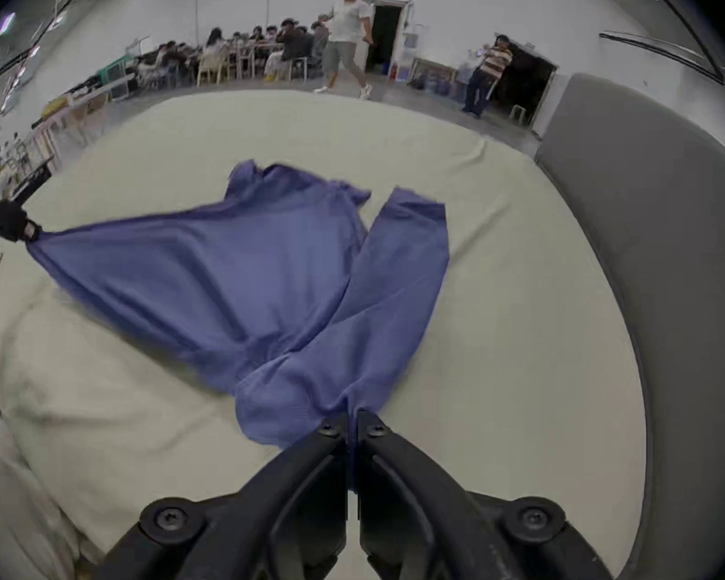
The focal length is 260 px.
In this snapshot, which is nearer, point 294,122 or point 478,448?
point 478,448

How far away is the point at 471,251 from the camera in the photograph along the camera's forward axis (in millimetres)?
386

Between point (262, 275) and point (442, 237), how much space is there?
0.887ft

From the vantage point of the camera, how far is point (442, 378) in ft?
0.838

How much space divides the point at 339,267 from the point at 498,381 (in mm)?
225

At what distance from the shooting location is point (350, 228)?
0.920ft

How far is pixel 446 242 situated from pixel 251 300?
287 millimetres

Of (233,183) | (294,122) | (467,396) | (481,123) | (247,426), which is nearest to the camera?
(247,426)

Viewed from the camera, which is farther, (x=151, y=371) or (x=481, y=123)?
(x=481, y=123)

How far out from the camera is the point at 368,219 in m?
0.387

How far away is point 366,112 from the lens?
79.4 centimetres

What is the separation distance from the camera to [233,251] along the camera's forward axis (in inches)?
8.87

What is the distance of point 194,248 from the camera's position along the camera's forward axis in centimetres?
21.3

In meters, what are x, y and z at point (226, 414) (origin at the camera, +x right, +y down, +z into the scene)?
(-0.127, 0.116, 0.199)

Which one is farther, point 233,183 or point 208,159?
point 208,159

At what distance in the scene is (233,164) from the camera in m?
0.449

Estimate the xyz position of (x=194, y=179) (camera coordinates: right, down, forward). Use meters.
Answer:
(-0.327, -0.224, 0.405)

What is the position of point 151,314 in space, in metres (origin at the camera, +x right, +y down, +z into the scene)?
(-0.220, 0.023, 0.206)

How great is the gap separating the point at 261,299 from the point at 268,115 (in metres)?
0.775

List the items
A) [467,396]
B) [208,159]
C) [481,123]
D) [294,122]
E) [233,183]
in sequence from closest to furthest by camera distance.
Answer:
1. [467,396]
2. [233,183]
3. [208,159]
4. [294,122]
5. [481,123]

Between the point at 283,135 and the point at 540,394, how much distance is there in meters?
0.742

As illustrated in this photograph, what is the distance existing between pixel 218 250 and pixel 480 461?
0.338 metres

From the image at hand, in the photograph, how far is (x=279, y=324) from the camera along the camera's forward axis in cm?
22.7
